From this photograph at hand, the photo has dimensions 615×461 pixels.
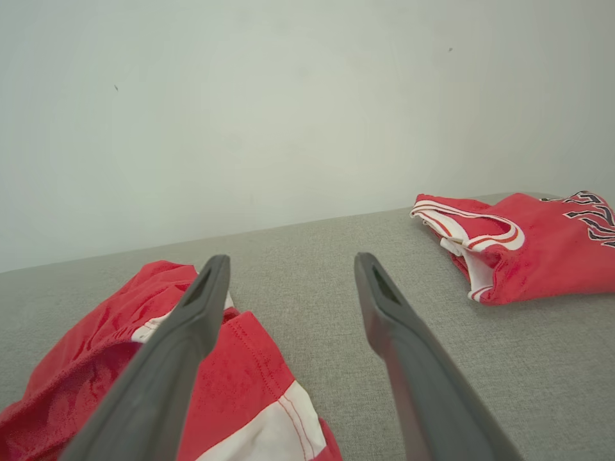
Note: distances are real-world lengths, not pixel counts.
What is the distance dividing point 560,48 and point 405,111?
0.864ft

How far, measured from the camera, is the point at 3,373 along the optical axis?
0.260m

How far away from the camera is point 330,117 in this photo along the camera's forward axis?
1.891ft

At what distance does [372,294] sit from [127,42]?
642 millimetres

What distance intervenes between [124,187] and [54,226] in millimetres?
196

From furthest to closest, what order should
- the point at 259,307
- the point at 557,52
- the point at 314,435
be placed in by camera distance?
the point at 557,52
the point at 259,307
the point at 314,435

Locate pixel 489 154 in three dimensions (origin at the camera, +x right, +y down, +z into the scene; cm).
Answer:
(33.7, -14.0, 59.5)

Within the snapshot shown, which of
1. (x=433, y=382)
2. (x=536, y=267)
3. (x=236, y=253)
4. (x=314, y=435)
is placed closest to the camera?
(x=433, y=382)

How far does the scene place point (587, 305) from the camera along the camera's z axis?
9.33 inches

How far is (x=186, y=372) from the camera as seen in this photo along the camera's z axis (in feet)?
0.226

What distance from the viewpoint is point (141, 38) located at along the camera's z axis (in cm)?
53.2

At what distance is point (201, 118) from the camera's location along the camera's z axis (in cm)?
57.8

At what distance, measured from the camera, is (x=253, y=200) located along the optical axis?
63.6 cm

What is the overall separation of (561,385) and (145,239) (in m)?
0.707

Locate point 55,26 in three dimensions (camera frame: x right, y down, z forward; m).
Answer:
(-0.424, -0.344, 0.526)

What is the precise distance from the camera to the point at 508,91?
1.818 feet

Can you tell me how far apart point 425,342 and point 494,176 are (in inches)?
25.38

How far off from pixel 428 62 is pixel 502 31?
121 millimetres

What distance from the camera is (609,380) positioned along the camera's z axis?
0.598 ft

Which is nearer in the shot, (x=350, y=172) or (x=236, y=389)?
(x=236, y=389)

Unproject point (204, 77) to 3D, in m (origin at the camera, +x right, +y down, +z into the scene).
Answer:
(-0.178, -0.263, 0.554)

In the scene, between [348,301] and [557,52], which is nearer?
[348,301]
